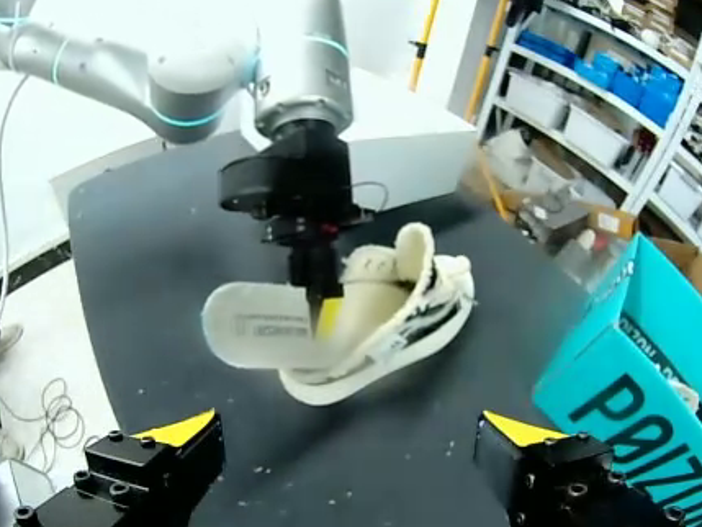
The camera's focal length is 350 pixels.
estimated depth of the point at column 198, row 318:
36.8 cm.
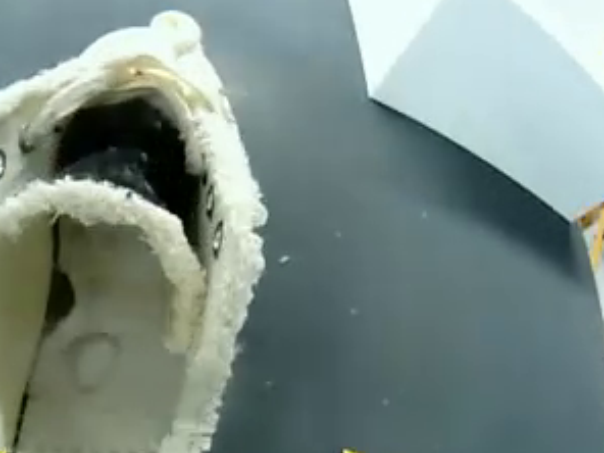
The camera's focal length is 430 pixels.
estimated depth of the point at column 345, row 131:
30.2 cm.
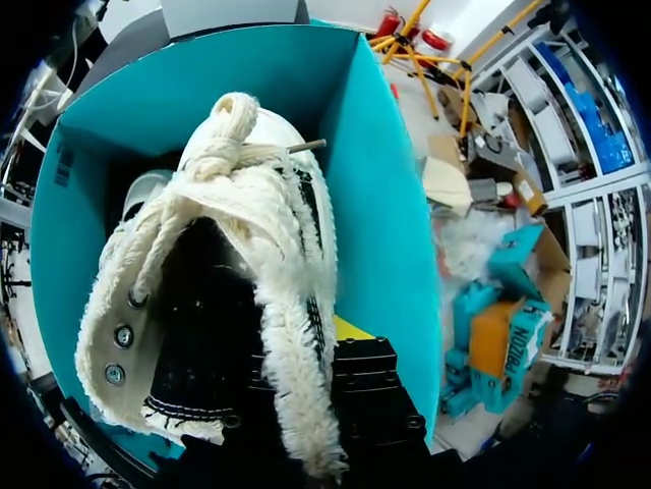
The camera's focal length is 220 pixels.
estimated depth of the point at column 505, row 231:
101.7 cm.
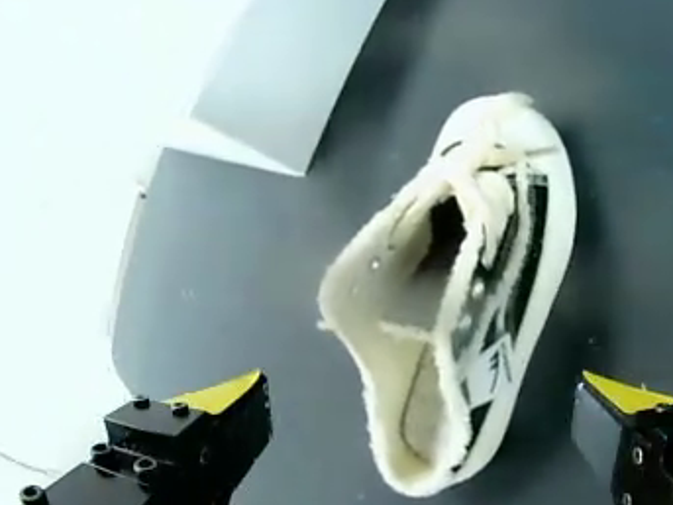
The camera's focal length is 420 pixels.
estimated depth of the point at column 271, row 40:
33.4 cm.
